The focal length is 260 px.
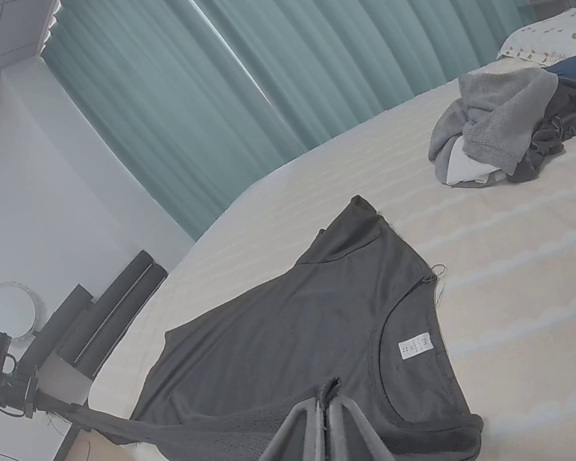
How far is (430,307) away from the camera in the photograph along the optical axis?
0.242m

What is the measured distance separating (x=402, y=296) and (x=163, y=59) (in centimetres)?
218.3

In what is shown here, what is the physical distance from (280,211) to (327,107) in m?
1.028

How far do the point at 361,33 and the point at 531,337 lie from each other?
1.598 meters

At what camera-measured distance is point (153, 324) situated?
77.9 centimetres

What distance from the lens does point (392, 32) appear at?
1.178m

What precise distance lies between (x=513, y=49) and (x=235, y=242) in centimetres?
131.1

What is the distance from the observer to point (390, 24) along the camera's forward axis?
1158mm

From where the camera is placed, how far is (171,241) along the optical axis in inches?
104.28

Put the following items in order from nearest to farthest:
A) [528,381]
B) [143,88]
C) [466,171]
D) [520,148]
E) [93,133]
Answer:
[528,381]
[520,148]
[466,171]
[143,88]
[93,133]

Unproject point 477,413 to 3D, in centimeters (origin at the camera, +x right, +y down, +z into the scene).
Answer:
(14.0, 13.4, 13.8)

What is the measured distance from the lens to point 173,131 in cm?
205.6

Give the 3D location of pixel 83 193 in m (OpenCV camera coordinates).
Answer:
(-1.827, -0.371, 2.079)

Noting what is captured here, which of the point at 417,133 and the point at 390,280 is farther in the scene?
the point at 417,133

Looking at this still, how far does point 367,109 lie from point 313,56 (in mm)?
437

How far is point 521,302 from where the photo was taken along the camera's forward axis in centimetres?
17.9

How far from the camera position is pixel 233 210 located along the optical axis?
1.390m

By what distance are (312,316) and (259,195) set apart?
3.251 feet

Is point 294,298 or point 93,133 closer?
point 294,298

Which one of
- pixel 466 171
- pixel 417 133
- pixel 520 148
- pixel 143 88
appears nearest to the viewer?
pixel 520 148

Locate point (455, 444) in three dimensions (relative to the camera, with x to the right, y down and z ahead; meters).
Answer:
(0.109, 0.139, 0.119)

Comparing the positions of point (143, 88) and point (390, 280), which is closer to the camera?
point (390, 280)

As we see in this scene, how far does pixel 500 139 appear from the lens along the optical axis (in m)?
0.276
